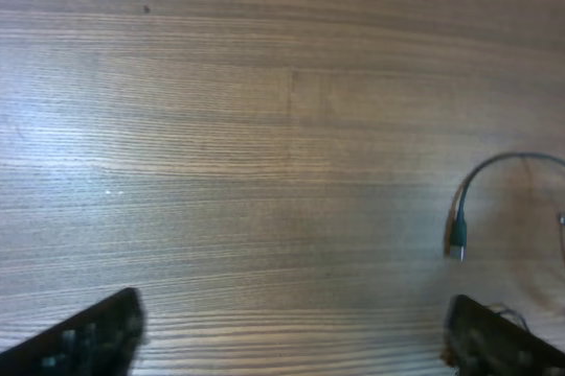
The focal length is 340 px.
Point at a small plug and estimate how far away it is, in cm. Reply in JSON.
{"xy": [458, 229], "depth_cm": 34.6}
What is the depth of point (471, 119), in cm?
35.4
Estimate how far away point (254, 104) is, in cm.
30.6
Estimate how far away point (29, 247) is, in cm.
26.9
